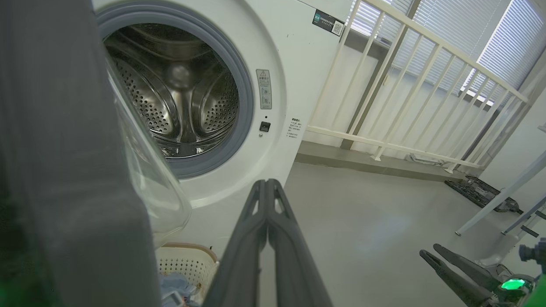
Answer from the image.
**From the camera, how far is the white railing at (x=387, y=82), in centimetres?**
142.4 centimetres.

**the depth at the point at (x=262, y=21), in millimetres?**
Roughly 337 millimetres.

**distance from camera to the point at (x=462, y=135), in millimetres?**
1844 millimetres.

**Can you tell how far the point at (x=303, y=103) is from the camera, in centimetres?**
The camera is 43.5 centimetres from the point at (x=303, y=103).

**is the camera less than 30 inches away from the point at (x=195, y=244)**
yes

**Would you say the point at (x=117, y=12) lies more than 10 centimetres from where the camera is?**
yes

